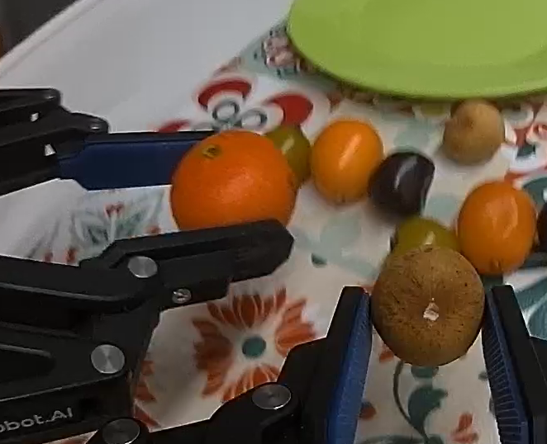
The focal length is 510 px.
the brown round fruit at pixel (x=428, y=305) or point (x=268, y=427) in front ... point (x=268, y=427)
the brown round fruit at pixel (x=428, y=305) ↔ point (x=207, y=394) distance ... 109 millimetres
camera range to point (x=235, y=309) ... 204 millimetres
